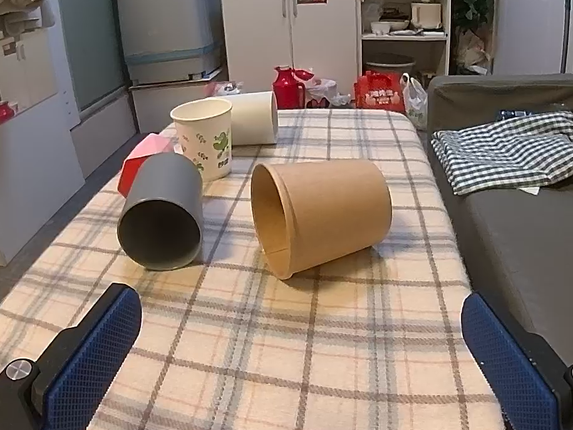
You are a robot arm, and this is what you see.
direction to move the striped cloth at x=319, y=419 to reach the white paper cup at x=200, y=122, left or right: left
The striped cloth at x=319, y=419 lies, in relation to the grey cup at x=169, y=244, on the right side of it in the image.
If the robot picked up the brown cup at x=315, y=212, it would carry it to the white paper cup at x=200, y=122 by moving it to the left in the frame.
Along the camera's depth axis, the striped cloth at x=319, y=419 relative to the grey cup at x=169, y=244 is closer.
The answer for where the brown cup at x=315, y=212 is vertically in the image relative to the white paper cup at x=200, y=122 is down.
